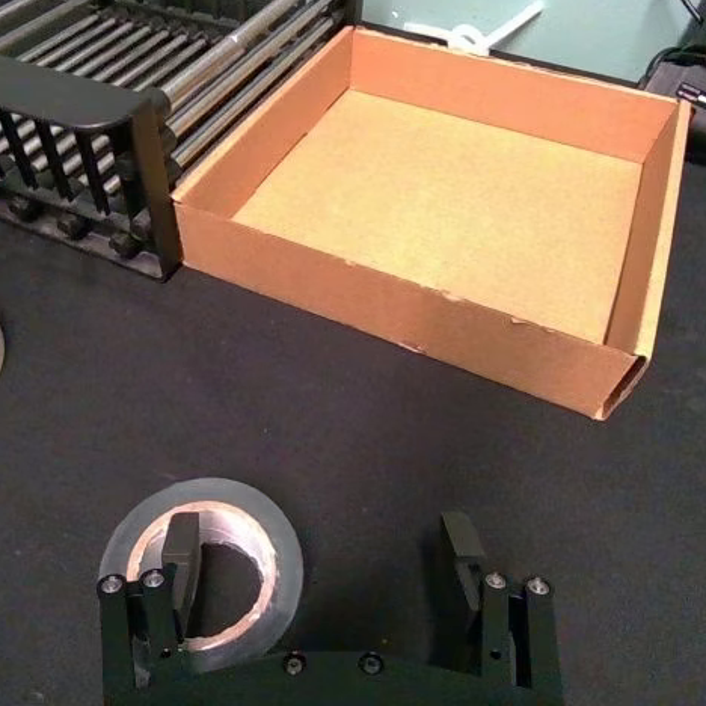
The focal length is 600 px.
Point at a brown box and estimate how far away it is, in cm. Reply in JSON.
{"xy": [468, 208], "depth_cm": 31.7}
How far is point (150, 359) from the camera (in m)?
0.25
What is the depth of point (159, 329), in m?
0.26
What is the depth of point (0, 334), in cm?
25.6
